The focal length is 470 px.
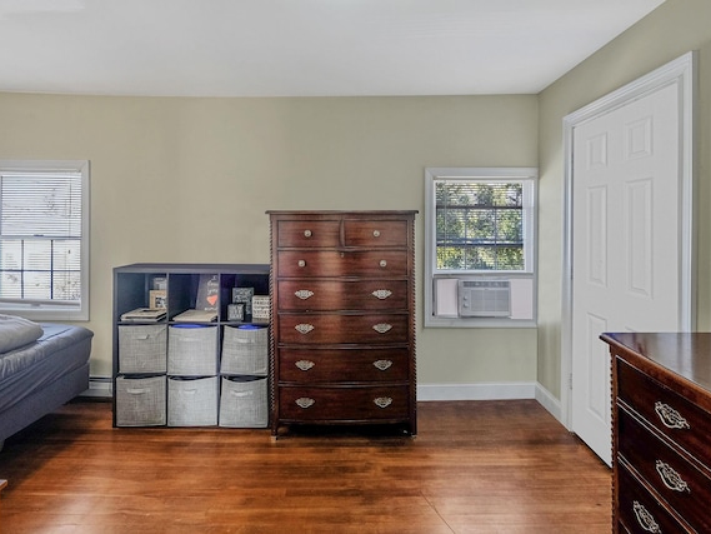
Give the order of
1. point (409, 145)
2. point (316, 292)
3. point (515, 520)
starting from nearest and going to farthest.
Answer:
point (515, 520)
point (316, 292)
point (409, 145)

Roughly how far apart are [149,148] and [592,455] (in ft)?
12.6

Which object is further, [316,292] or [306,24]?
[316,292]

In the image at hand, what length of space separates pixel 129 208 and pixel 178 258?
1.81ft

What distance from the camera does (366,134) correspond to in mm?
3725

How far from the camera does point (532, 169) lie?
12.1 ft

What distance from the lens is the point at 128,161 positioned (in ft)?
12.2

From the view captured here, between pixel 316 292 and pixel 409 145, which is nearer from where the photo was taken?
pixel 316 292

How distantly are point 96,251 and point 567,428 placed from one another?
12.4ft

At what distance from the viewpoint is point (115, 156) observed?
3.73 meters

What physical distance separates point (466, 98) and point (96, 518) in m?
3.61

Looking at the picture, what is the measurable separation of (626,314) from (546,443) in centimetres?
104

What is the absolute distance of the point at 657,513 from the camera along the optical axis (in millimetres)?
1341

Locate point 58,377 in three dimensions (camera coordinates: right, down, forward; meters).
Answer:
(-1.99, 0.74, 3.13)

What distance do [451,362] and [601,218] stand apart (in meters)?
1.63

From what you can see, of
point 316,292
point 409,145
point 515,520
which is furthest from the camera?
point 409,145

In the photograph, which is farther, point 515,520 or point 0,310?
point 0,310

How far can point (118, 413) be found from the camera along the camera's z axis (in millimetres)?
3232

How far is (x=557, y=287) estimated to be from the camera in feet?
11.1

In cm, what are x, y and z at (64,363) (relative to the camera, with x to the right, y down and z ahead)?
(-200, 66, 320)

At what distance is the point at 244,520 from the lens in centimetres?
220

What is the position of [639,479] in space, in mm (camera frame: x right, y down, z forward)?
(875, 655, 1446)

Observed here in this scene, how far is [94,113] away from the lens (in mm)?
3712
